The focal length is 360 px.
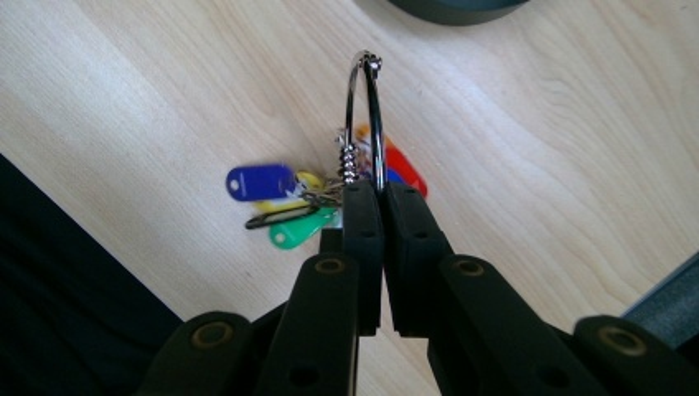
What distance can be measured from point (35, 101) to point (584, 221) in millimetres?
362

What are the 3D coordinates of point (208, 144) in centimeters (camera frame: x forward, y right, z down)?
(22.0, -8.6, -3.3)

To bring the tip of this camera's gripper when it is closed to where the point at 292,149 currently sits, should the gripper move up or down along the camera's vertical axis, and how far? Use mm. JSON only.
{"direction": "up", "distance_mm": 37}

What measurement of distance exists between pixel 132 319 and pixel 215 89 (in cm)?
18.4

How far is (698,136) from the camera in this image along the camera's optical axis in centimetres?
25.4

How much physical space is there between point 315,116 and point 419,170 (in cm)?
7.6

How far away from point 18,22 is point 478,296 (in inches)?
10.67

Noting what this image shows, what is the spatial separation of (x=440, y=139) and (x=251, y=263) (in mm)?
148

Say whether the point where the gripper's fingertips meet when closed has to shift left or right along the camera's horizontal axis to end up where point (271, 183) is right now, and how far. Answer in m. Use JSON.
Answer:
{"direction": "left", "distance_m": 0.054}

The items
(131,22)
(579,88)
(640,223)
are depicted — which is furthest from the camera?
(640,223)

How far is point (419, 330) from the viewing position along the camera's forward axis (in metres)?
0.083

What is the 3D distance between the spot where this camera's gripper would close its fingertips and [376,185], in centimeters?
1.2

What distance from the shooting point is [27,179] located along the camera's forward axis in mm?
217

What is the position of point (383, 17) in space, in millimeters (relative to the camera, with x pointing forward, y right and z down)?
(217, 21, -110)

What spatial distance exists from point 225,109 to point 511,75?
18.4cm

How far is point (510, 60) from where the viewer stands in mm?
230

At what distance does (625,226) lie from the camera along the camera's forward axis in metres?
0.261

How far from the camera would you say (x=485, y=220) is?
0.814 feet

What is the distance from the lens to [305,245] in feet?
0.775

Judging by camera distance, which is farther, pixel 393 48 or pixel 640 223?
pixel 640 223

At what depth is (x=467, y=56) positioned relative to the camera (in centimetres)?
22.7

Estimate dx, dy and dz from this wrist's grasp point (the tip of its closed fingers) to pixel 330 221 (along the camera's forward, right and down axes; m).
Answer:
(0.104, -0.020, 0.008)

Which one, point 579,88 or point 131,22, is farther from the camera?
point 579,88

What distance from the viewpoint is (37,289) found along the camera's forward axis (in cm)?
24.9

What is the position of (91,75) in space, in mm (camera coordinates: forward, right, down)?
(206, -149, -71)

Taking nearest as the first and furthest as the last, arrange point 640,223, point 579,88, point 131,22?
point 131,22, point 579,88, point 640,223
